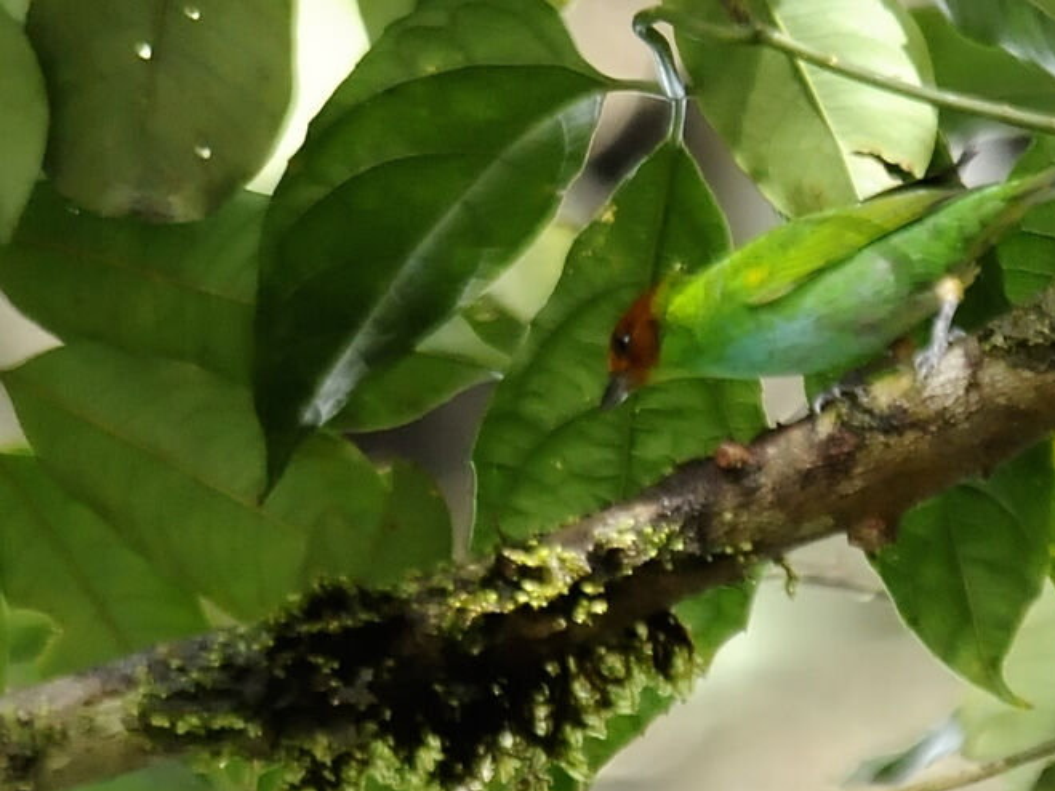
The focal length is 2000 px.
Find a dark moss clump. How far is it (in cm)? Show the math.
Position in the image: (423, 689)
Endpoints: (140, 713), (687, 665)
Size in pixels = √((687 − 140)² + (713 − 665)²) = 549 px
Physical size ≈ 11.7 cm
Distance from the camera = focal length × physical size / size in pixels = 2000 × 11.7 / 549 = 42.6 cm
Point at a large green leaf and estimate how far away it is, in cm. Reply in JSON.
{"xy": [626, 439], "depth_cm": 47.3}
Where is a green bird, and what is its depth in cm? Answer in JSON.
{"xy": [828, 287], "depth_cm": 49.0}
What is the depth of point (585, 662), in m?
0.432
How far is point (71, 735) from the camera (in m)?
0.415
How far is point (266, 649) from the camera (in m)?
0.424
